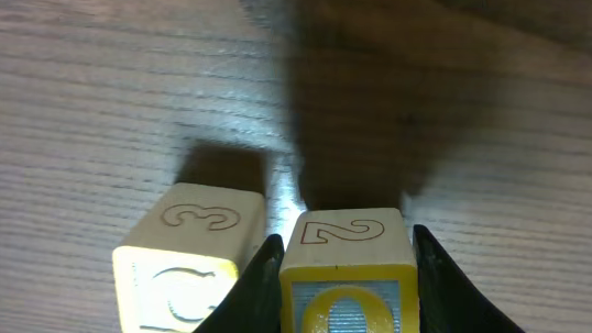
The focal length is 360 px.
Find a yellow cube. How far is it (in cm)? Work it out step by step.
Position in the image: (349, 263)
Endpoints: (281, 270), (416, 270)
Apparent size = 416 - 281 = 135 px
Physical size ~ 2.9 cm
Distance = focal length * physical size / apparent size = 360 * 2.9 / 135 = 7.7 cm
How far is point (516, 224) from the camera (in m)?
0.11
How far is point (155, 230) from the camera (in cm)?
8.9
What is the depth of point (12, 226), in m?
0.12
